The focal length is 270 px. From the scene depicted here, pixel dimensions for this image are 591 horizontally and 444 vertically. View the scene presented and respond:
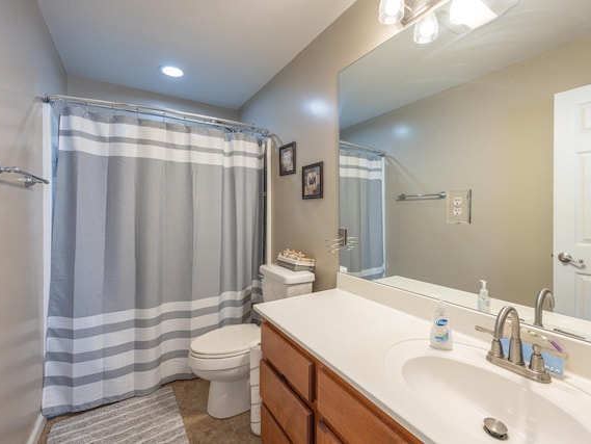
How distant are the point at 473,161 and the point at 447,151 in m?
0.12

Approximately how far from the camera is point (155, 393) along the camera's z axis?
1.86 meters

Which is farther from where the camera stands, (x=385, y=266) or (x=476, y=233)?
(x=385, y=266)

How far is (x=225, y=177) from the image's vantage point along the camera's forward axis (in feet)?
6.93

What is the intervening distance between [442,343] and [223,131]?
2.02m

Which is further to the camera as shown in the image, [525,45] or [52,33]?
[52,33]

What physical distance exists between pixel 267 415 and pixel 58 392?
1366mm

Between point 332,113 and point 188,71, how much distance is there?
1334 mm

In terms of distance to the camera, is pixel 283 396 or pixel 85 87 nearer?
pixel 283 396

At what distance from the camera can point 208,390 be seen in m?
1.89

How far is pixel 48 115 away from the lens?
1647mm

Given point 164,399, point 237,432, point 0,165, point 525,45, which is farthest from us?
point 164,399

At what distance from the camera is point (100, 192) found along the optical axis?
5.62 ft

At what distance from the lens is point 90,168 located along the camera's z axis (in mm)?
1690

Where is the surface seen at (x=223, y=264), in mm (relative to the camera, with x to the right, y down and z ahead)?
(-550, 331, 2100)

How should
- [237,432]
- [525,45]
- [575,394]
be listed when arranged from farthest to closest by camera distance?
[237,432]
[525,45]
[575,394]

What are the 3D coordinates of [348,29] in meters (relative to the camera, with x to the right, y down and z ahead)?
(0.30, -1.08, 1.47)

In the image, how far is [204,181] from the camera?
2.03 m

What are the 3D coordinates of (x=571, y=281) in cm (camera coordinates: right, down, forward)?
(84, 18, 76)

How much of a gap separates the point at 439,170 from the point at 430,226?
0.82ft

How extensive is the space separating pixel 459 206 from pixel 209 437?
1.74 meters

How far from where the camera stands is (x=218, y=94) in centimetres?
257

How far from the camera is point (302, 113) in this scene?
1853mm
